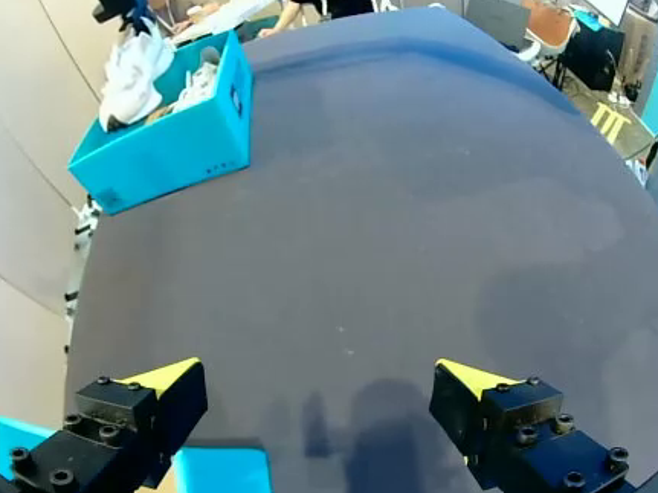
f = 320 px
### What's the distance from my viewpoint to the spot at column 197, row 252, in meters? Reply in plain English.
From the viewpoint of this photo, the spot at column 197, row 252 is 0.424m away.

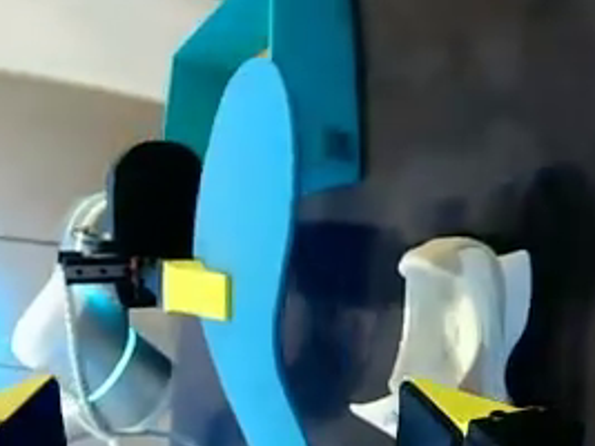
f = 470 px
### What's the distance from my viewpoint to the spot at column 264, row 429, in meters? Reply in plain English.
From the viewpoint of this photo, the spot at column 264, row 429 is 0.217m away.

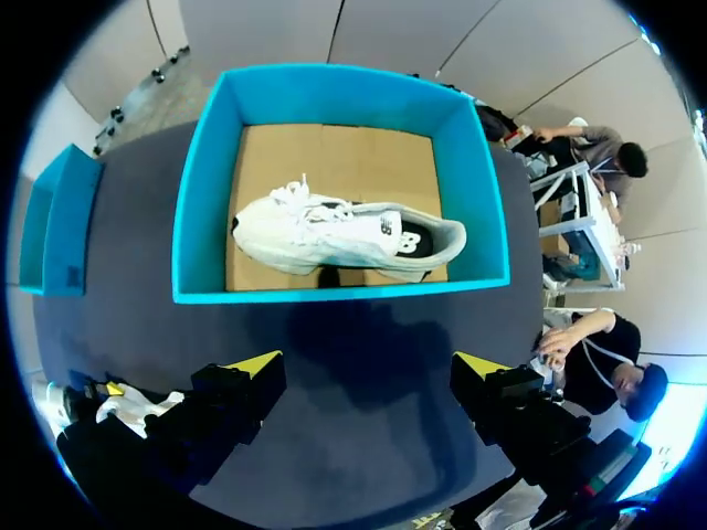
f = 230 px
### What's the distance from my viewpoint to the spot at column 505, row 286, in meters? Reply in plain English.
From the viewpoint of this photo, the spot at column 505, row 286 is 0.426m away.

